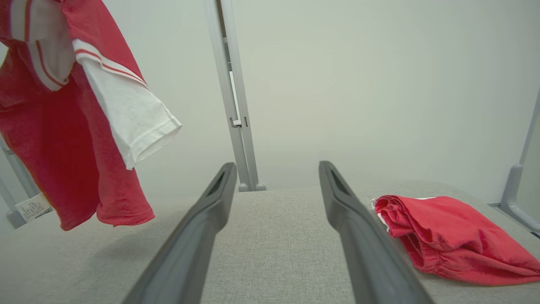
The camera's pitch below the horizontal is 18 degrees.
